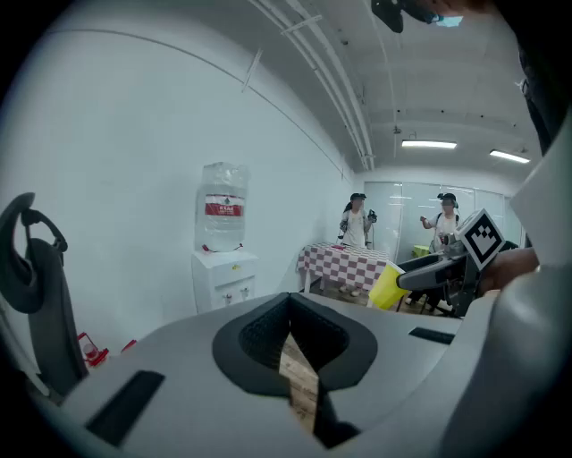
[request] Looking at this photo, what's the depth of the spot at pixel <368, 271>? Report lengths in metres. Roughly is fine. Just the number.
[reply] 1.09
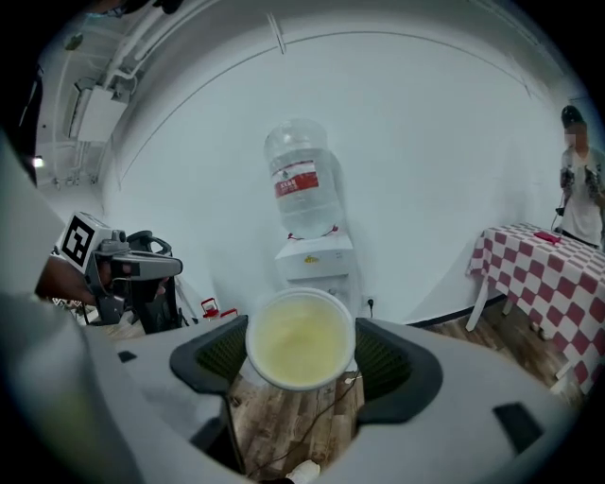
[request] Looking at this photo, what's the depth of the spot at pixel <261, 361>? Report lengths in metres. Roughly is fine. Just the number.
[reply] 0.07
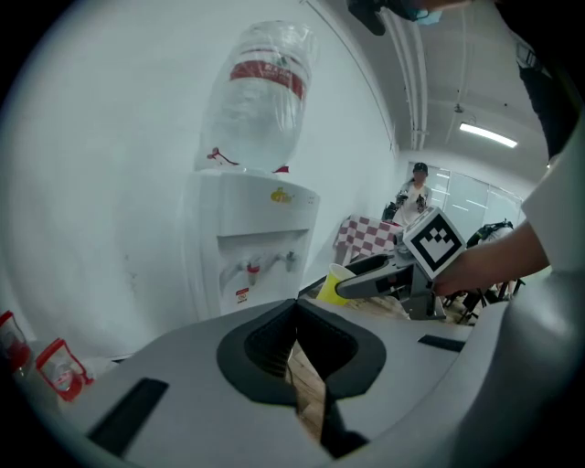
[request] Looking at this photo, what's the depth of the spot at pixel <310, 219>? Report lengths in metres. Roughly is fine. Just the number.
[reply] 0.36
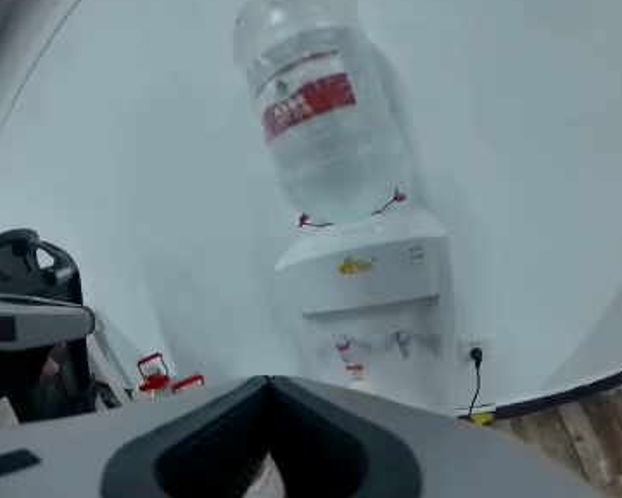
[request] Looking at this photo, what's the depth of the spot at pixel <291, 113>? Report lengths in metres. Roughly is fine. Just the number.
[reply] 0.40
